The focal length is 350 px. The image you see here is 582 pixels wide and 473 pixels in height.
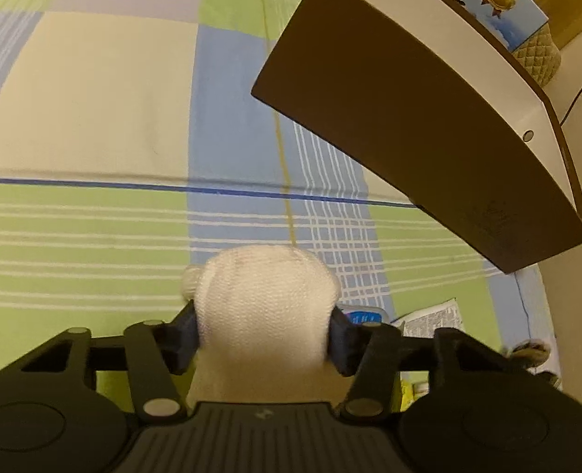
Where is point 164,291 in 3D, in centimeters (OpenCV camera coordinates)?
(-6.9, 3.0, 17.9)

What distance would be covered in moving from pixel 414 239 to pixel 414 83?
0.442 feet

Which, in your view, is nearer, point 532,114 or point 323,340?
point 323,340

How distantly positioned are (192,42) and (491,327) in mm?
388

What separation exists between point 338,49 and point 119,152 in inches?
6.17

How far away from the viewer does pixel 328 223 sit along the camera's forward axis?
0.818 feet

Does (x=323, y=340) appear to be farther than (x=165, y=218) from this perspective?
No

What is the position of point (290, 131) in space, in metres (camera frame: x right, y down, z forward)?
(0.000, -0.082, 0.263)

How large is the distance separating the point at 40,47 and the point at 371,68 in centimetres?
25.0

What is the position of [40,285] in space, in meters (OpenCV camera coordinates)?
(-0.131, 0.028, 0.146)

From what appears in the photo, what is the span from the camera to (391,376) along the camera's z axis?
2.91 inches

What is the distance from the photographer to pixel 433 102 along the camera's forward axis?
212 millimetres

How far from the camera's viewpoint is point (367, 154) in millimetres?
275

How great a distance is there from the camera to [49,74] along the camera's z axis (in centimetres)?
18.3

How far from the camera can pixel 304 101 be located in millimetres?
250

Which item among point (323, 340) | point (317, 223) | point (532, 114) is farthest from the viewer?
point (532, 114)

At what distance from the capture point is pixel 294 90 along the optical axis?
0.799 ft

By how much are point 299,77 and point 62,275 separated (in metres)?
0.202

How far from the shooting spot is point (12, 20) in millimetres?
176

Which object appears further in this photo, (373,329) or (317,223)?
(317,223)

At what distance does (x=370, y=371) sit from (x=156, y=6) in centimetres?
33.2

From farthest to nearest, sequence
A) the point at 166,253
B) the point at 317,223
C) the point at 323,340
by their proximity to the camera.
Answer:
the point at 317,223 > the point at 166,253 > the point at 323,340

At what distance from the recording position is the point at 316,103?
0.247 metres
